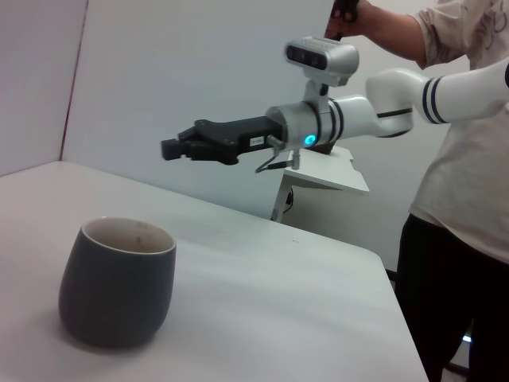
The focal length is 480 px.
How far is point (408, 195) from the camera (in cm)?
249.8
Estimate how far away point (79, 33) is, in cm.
81.4
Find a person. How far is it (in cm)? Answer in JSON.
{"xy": [461, 200], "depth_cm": 84.8}
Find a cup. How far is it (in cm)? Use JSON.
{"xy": [118, 282], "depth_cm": 38.0}
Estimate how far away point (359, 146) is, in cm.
247.2
